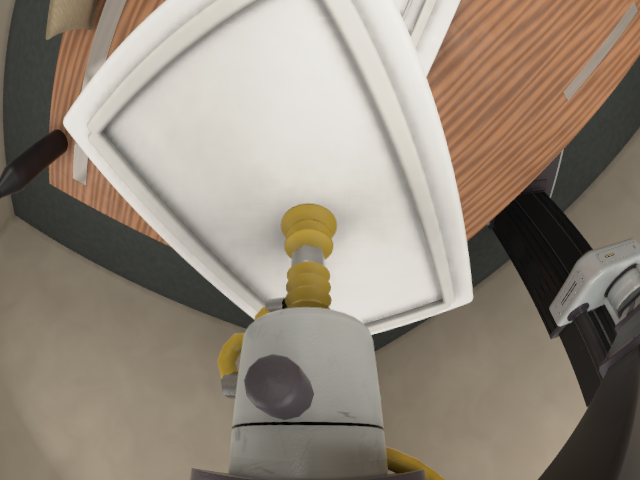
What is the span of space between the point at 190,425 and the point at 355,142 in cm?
218.3

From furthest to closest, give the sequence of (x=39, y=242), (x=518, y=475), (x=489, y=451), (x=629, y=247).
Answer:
(x=39, y=242), (x=489, y=451), (x=518, y=475), (x=629, y=247)

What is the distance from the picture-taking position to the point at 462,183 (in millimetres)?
569

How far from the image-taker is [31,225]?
154.7cm

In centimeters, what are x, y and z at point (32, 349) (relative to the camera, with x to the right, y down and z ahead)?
(-197.1, 75.1, 111.5)

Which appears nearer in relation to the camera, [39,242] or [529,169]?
[529,169]

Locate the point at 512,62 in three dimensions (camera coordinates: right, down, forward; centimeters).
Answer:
(36.7, -33.9, 37.8)

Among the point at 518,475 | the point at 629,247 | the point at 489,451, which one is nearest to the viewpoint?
the point at 629,247

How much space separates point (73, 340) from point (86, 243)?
0.76 m

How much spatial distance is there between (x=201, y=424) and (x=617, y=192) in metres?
3.30

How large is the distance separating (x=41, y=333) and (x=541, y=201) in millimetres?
3139

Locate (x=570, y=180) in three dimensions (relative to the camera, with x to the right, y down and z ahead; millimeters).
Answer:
(1659, -394, 1332)

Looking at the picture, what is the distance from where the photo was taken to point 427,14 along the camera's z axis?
0.33 meters

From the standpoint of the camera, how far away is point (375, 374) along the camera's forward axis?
2.68 inches

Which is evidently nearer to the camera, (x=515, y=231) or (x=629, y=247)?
(x=629, y=247)

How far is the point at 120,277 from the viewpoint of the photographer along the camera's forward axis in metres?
1.93

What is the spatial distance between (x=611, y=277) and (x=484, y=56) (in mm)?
720

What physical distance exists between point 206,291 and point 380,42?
2190mm

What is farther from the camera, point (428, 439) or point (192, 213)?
point (428, 439)

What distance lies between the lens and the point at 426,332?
225.5cm

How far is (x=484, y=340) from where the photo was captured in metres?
1.73

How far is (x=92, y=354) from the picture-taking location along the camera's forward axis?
4.680 ft

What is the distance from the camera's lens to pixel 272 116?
0.09 m
